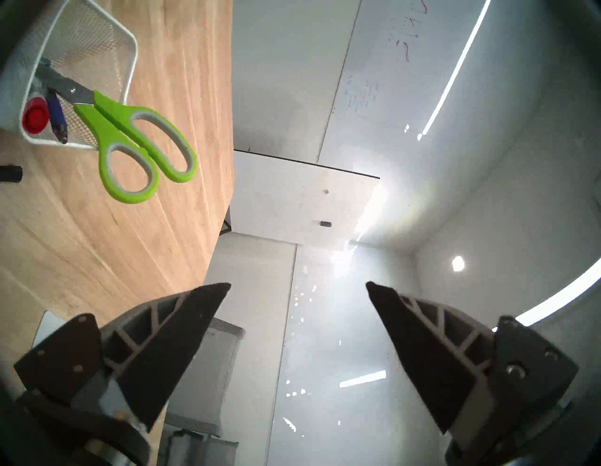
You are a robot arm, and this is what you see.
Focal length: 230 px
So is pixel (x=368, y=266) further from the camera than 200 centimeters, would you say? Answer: yes
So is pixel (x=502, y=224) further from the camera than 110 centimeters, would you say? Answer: yes
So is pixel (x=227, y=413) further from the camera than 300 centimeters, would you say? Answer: no
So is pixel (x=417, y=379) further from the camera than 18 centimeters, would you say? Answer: no
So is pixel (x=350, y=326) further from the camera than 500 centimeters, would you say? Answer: no
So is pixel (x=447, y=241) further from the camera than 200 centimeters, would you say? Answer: yes
